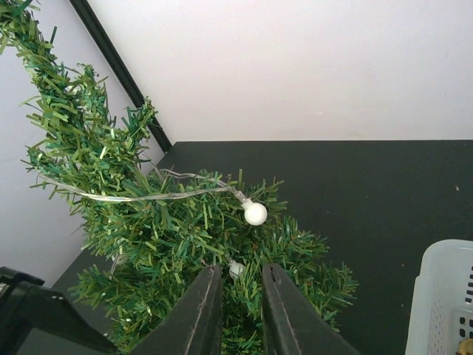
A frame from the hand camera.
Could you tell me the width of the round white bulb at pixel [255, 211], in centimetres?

1.6 centimetres or so.

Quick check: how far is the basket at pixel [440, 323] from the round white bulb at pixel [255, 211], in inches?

Somewhere around 13.2 inches.

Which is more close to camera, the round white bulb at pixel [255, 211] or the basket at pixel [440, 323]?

That's the round white bulb.

